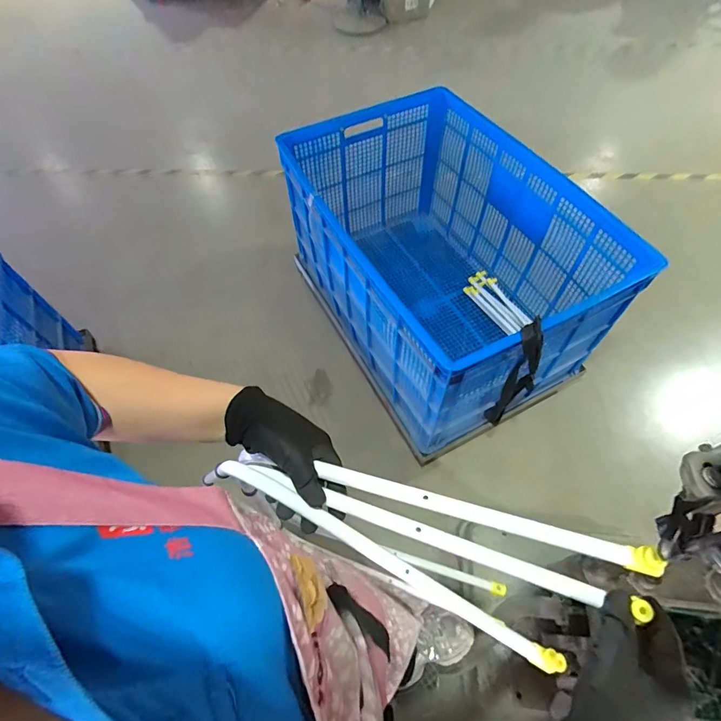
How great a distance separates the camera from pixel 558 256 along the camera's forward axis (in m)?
1.44

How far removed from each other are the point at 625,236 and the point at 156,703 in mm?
1414

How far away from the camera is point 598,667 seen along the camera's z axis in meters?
0.32

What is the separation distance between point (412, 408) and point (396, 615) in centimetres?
63.0

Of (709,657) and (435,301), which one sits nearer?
(709,657)

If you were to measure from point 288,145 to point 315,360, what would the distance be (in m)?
0.81

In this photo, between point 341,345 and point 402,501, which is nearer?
point 402,501

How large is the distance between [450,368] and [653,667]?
65.2cm

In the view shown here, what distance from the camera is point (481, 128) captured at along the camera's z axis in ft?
4.98

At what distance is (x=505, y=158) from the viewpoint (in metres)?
1.50

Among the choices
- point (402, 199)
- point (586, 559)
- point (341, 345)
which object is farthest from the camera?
point (402, 199)

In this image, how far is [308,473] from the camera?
416 millimetres

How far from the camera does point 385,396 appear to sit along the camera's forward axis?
4.954 feet

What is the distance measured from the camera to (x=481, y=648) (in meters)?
1.10

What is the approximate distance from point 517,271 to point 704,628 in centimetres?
135.2

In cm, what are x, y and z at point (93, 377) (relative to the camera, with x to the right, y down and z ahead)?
(-24.8, 1.6, 39.0)

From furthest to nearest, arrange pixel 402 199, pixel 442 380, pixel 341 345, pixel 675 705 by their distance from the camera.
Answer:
1. pixel 402 199
2. pixel 341 345
3. pixel 442 380
4. pixel 675 705

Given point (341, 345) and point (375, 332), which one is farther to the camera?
point (341, 345)

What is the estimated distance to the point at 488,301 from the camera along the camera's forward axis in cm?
173.8

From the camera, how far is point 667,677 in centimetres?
31.3

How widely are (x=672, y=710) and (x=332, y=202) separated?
1.78m

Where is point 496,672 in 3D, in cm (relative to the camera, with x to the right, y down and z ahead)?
(35.3, 80.7, 108.9)

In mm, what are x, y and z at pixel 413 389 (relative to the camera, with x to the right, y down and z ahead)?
(153, 85, 1218)
